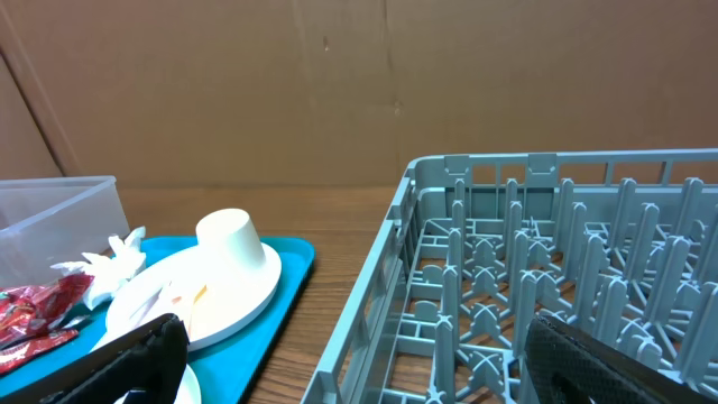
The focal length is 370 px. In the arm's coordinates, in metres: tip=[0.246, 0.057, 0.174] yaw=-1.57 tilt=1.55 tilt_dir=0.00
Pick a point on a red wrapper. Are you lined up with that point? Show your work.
Red wrapper: at (36, 306)
Spot straight below the gripper: below the picture
Error right in the picture ≈ -0.356 m
Error up in the picture ≈ 0.217 m
Picture right, in the arm's axes = (cos(yaw), sin(yaw)) = (cos(-1.57), sin(-1.57)) = (0.001, -1.000)
Picture up, in the arm's axes = (-sin(yaw), cos(yaw)) = (1.000, 0.001)
Move = error right · picture right + error up · picture up = -0.356 · (0.001, -1.000) + 0.217 · (1.000, 0.001) = (0.217, 0.356) m
New position = tip + move = (0.246, 0.057) + (0.217, 0.356) = (0.463, 0.413) m
Distance to move = √(0.217² + 0.356²) = 0.417 m
Lined up (within 0.02 m)? 0.417 ≥ 0.02, so no
